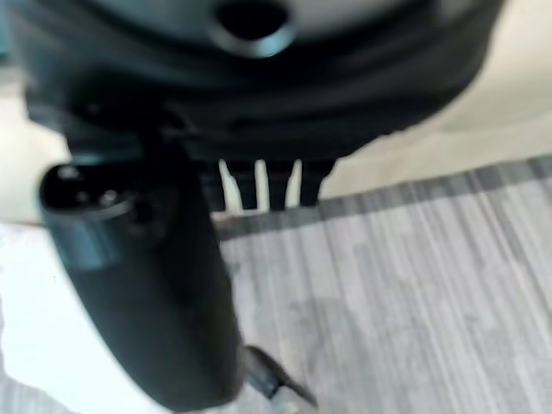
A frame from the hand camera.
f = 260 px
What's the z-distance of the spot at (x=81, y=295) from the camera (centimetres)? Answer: 6.3 cm from the camera.
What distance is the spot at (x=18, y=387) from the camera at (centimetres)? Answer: 66.2 cm, roughly.
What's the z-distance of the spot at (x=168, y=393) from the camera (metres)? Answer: It's roughly 0.087 m from the lens.
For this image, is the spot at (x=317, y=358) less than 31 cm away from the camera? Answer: no
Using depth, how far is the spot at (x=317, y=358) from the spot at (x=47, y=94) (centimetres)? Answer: roughly 61.9 cm
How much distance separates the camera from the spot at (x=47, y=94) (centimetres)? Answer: I'd say 5.1 cm.
